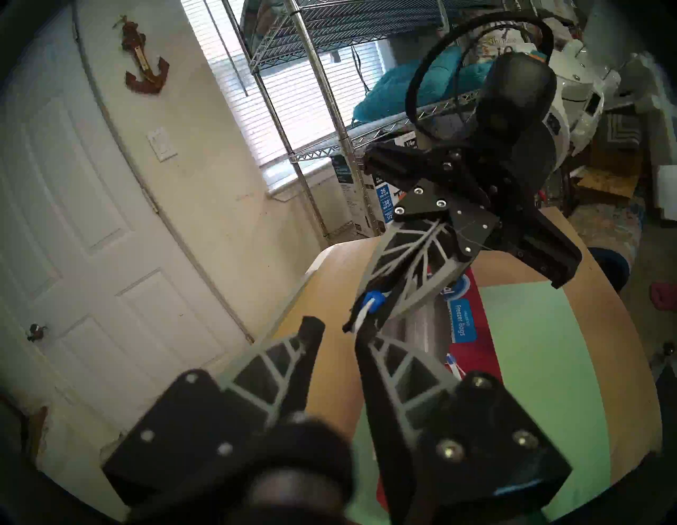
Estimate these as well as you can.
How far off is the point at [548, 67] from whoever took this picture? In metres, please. Around 0.095 m
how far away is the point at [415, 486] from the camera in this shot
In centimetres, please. Around 4.9 cm
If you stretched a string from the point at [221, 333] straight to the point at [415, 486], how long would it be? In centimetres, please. Around 127.1 cm
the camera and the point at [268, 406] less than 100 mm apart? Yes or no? Yes
